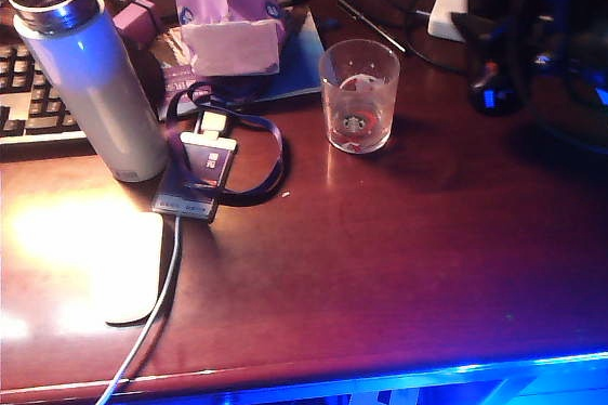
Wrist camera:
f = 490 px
Suppose I mirror this picture across its vertical axis. Would the keyboard seen at (x=35, y=115) then appear on the right or left? right
To set a sponge in the opposite half of the image from the part of the keyboard seen at (x=35, y=115), should the robot put it in the right or left half? right
To put the white bottle seen at (x=63, y=23) at the image centre by sliding the object itself, should it move left or right? right
